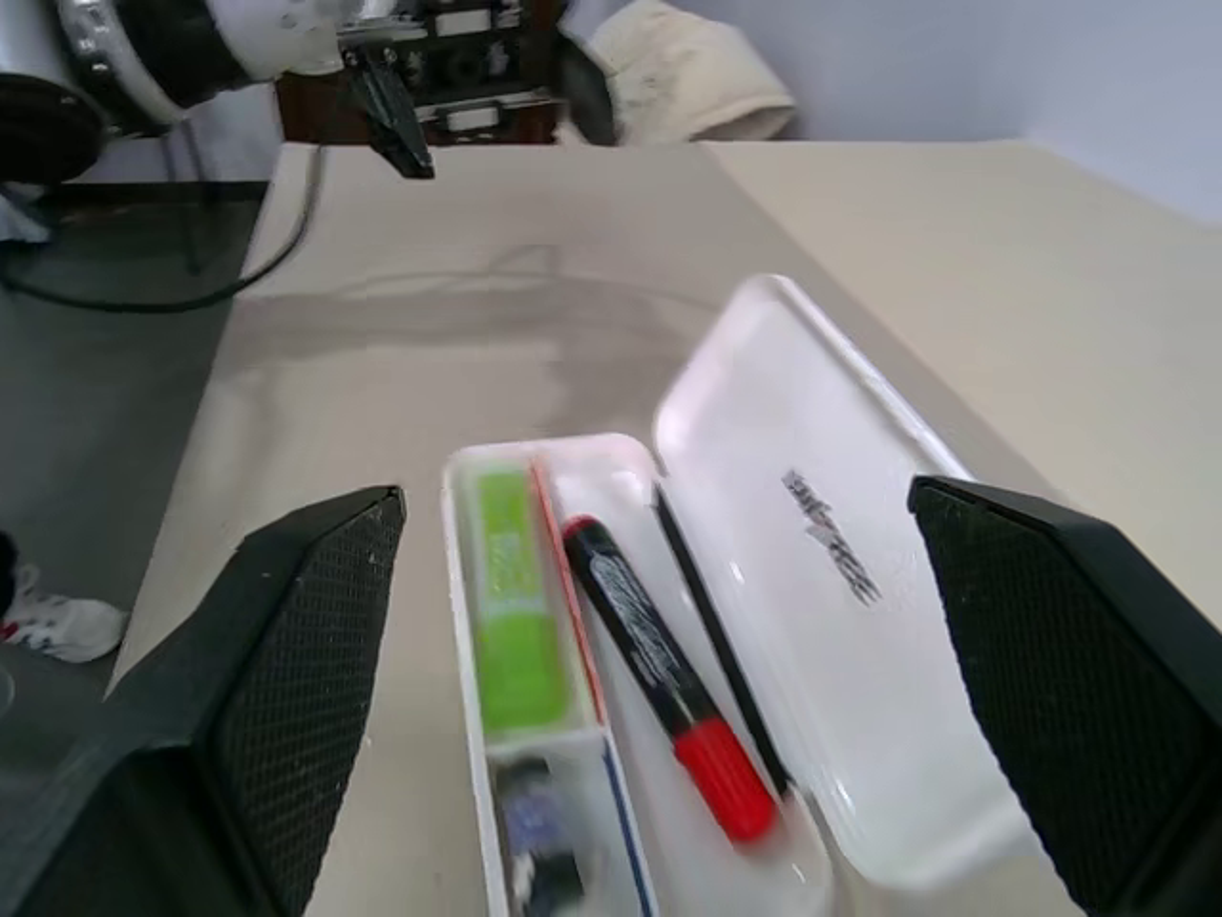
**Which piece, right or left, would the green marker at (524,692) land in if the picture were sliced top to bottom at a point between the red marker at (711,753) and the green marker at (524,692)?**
Left

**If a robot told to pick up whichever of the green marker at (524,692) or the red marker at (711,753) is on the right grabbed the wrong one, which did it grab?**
The green marker

